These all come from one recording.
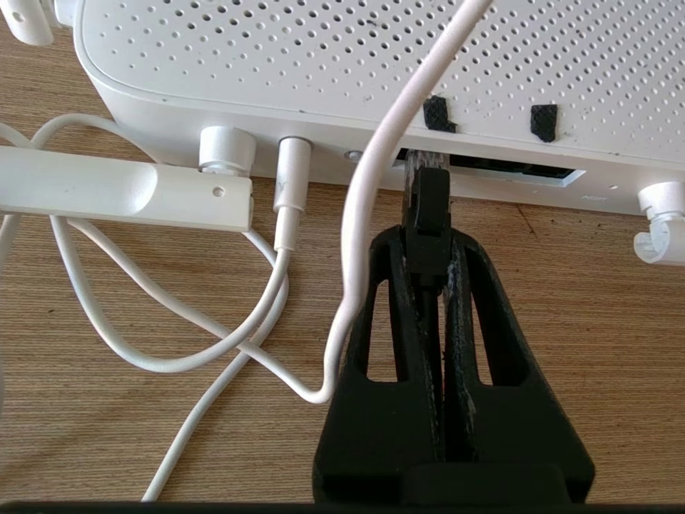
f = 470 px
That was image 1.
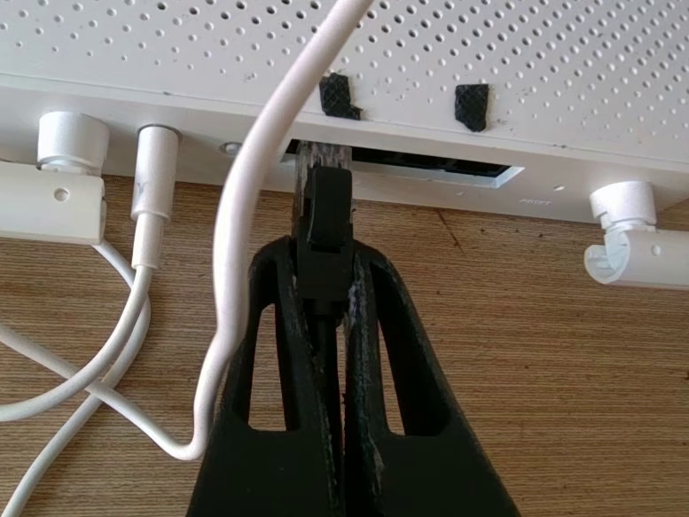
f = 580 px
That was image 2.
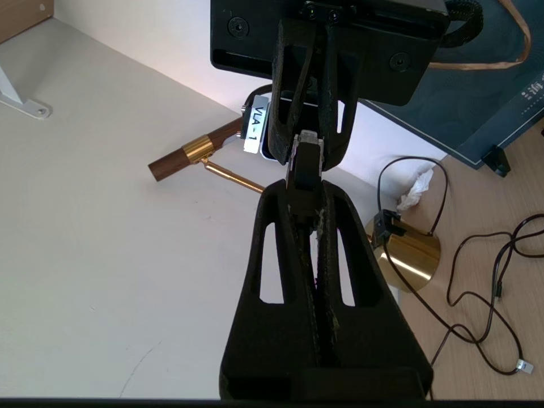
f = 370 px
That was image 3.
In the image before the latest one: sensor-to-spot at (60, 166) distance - 0.13 meters
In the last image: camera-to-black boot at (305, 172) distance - 0.12 meters
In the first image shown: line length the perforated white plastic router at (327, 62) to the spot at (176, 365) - 0.10 meters
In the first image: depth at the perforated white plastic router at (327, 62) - 0.15 meters
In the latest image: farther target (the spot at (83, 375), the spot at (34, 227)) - The spot at (34, 227)
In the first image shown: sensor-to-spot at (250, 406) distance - 0.15 meters
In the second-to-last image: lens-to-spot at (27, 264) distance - 0.15 meters
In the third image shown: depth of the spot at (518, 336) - 0.43 meters
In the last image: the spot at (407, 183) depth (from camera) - 0.83 meters
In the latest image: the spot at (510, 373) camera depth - 0.41 meters
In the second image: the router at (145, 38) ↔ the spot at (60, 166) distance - 0.04 meters
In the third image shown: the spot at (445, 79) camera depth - 0.55 meters
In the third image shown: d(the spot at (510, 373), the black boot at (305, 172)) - 0.44 meters
